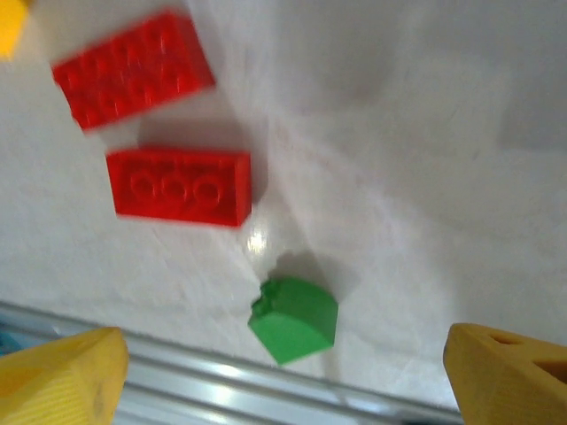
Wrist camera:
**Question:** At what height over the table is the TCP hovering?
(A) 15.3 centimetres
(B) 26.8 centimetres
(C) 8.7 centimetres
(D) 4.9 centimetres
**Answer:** (C) 8.7 centimetres

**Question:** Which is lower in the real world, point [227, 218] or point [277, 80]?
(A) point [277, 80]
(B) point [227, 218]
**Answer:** (A) point [277, 80]

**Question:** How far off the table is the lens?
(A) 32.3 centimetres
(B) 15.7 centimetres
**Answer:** (B) 15.7 centimetres

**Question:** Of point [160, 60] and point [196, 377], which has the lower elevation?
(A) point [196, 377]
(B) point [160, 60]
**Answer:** (A) point [196, 377]

